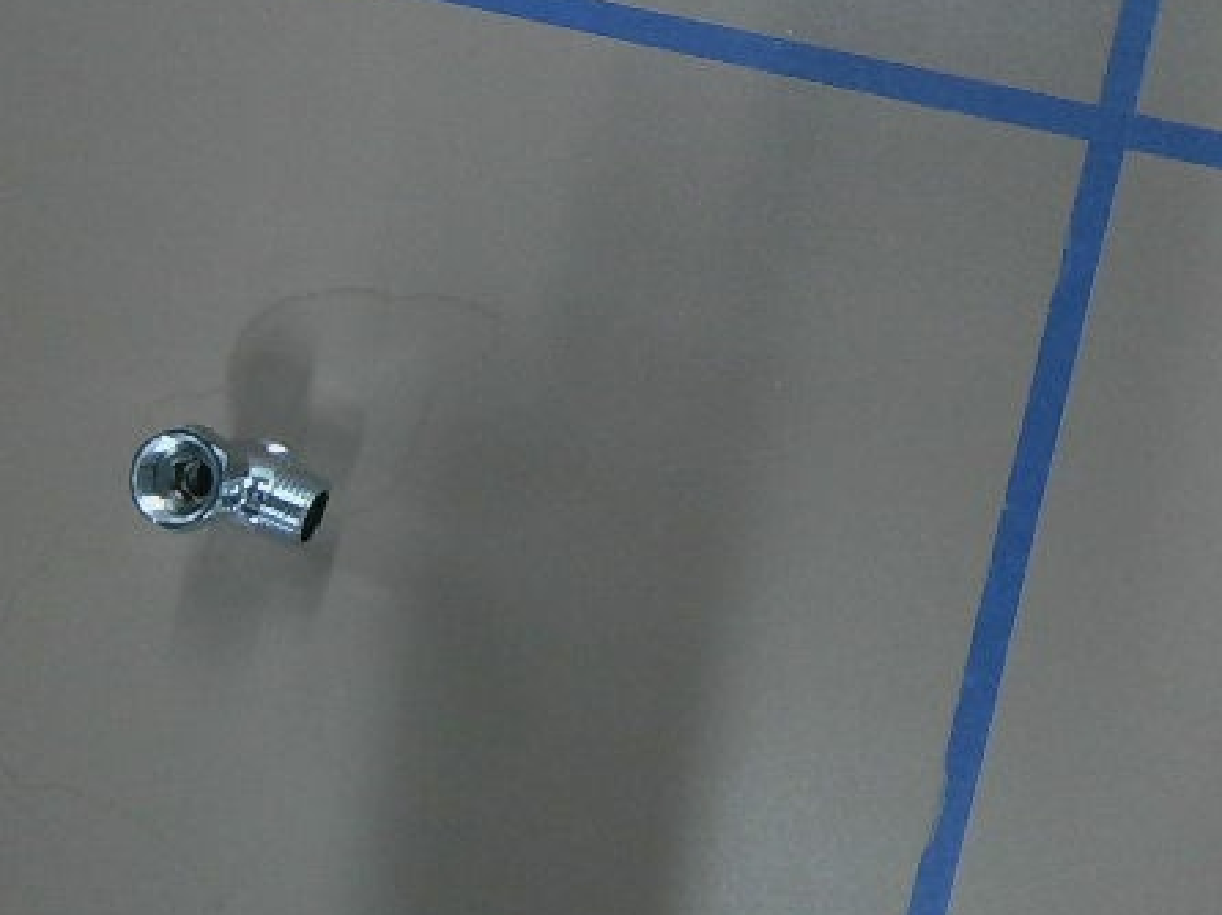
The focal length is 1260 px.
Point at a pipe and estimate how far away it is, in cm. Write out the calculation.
Location: (226, 491)
Edge pixels: (129, 474), (326, 491)
Apparent span = √((326 - 129)² + (491 - 474)²) = 198 px
Real span ≈ 4.8 cm
Depth = focal length · real span / apparent span = 1260 · 4.8 / 198 = 30.5 cm
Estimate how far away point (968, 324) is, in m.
0.352
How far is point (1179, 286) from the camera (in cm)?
34.8
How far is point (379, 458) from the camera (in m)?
0.364
